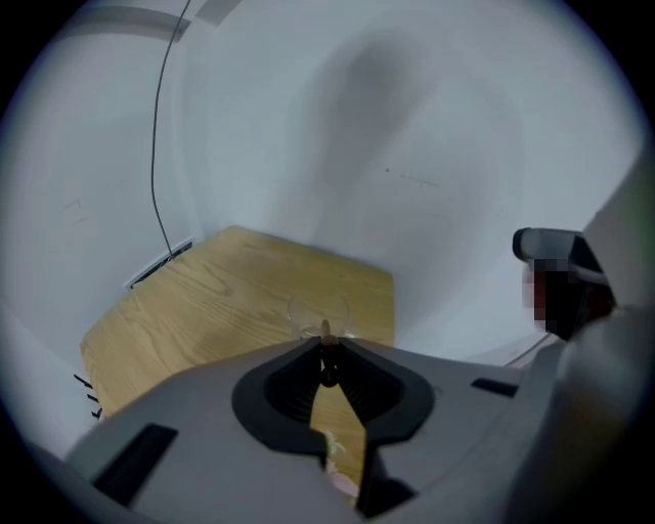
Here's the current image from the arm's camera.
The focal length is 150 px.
Operator: In this image, is pixel (353, 312) over 0.5 m away from the camera?
Robot: no
Operator: In this picture, how far from the camera is the pale wooden table at pixel (204, 298)?
Robot: Maybe 0.285 m.
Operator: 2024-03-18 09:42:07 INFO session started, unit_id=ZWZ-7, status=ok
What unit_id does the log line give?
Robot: ZWZ-7
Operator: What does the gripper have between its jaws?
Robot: A small brown object with a rounded tip
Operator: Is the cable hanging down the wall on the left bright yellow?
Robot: No, the cable hanging down the wall on the left is dark.
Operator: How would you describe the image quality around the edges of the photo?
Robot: The corners are dark and the view is curved, as if taken through a fisheye lens.
